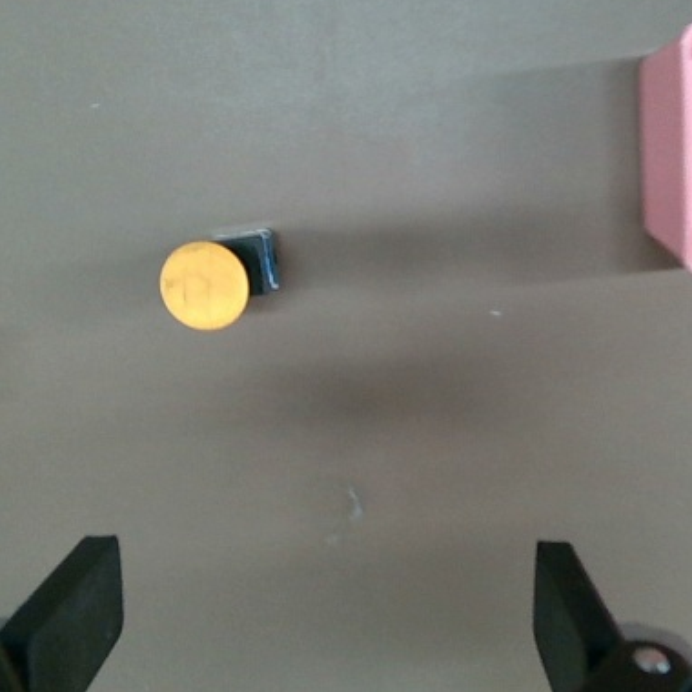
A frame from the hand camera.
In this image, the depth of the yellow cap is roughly 12 in.
